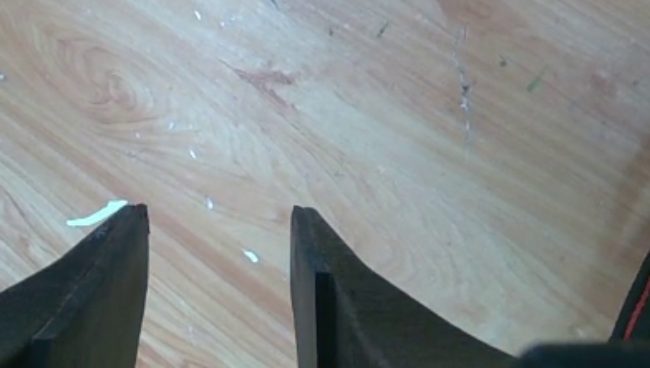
Input: In three-dimensional space, how far apart are point [557, 88] and point [266, 209]? Give it in centimetres.
Output: 11.3 centimeters
Input: In three-dimensional space, how far apart are point [363, 0] and point [106, 345]? Give it in centimetres.
Output: 17.0 centimeters
Input: In three-dimensional space, how far apart are point [201, 53] and point [383, 287]? Give it in centimetres.
Output: 18.4 centimeters
Input: How much more distant than point [383, 287] is point [557, 88]? Give it in centimetres.
Output: 13.3 centimeters
